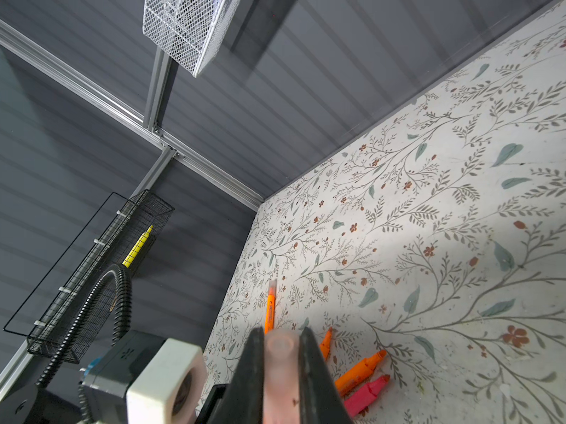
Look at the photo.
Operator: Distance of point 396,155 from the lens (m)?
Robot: around 0.418 meters
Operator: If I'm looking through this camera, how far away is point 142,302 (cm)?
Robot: around 68.5 centimeters
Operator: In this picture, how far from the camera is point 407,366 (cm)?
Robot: around 24.7 centimeters
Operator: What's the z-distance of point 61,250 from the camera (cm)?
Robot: around 61.5 centimeters
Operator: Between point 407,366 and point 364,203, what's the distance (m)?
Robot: around 0.242 meters
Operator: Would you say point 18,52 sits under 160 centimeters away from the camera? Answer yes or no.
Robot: yes
